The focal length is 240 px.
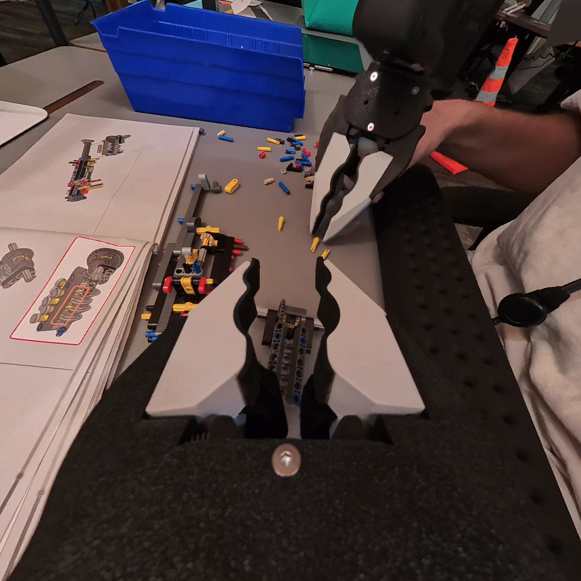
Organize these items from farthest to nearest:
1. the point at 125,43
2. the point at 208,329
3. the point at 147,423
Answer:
the point at 125,43 → the point at 208,329 → the point at 147,423

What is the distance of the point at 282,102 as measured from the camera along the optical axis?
0.390 meters

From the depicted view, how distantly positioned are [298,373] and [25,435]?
173mm

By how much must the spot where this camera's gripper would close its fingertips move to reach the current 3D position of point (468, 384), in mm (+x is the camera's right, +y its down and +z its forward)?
(135, 86, 32)

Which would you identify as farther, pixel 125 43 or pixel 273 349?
pixel 125 43

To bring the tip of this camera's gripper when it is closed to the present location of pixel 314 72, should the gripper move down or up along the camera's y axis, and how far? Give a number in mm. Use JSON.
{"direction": "up", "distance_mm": 564}

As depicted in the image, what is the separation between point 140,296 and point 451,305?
0.284 m

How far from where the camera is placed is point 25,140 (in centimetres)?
32.7

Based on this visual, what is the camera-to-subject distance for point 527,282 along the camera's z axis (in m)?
0.230

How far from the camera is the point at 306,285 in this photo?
0.246 m

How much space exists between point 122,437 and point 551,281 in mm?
316

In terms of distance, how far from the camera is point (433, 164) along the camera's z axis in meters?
1.948

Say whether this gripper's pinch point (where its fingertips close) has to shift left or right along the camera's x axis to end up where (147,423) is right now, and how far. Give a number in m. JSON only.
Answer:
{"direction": "left", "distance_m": 0.035}

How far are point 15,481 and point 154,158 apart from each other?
0.350 metres

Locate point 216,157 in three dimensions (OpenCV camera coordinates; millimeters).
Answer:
(-110, -196, 359)

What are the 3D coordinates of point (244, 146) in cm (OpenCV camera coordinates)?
(-7.3, -22.7, 38.6)

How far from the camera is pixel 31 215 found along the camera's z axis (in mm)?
248

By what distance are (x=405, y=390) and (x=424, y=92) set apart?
25.8 centimetres

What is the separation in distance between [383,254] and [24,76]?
68.8 cm

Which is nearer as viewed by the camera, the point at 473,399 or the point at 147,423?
the point at 147,423

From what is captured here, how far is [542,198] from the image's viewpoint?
263mm

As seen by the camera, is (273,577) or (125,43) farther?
(125,43)

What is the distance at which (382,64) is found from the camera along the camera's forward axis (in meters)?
0.216

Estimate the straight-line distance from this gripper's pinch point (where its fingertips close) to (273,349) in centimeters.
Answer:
6.2

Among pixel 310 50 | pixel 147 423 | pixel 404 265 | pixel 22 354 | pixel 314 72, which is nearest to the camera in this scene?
pixel 147 423

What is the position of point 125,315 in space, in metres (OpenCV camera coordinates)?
(-0.132, 0.020, 0.195)

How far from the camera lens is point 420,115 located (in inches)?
8.39
